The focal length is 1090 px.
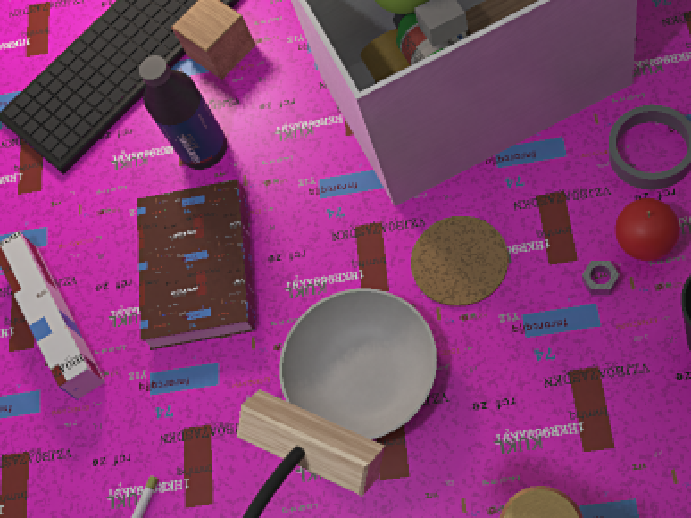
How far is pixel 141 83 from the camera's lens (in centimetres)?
133.4

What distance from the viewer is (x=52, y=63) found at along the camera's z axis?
4.511 feet

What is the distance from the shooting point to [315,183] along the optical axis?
1242 millimetres

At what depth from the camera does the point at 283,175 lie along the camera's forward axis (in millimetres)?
1255

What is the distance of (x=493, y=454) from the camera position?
1073 mm

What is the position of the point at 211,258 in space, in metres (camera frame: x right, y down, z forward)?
(-0.146, -0.001, 1.194)

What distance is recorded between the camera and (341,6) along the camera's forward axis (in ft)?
3.941

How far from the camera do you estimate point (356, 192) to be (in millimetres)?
1227

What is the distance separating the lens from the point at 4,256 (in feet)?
4.035

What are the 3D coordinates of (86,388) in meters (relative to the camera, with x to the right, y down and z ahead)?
(-0.277, 0.138, 1.181)

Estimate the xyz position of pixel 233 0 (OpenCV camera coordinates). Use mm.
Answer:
(-140, -322, 1363)

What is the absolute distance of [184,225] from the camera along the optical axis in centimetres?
121.8
